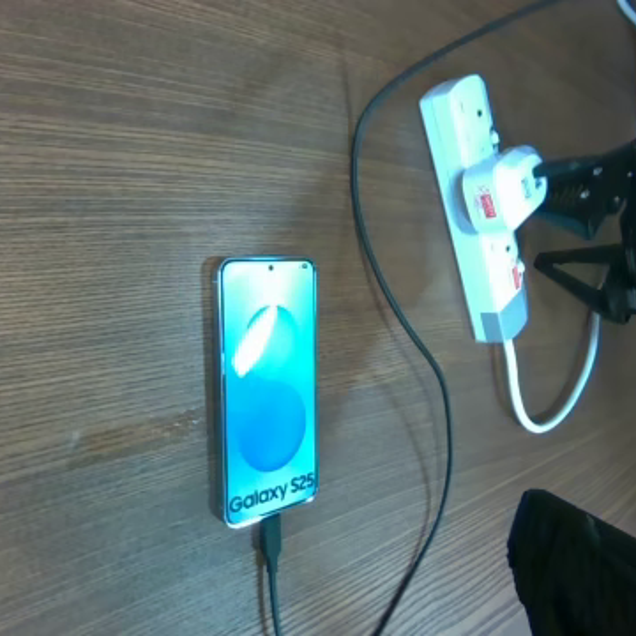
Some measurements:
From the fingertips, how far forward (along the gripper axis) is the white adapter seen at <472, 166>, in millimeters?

about 344 mm

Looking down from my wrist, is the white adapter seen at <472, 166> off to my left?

no

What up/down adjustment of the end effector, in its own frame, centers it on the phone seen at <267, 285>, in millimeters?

down 51 mm

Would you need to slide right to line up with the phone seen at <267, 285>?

yes

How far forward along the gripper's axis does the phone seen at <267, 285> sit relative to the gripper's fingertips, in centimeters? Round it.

about 22 cm

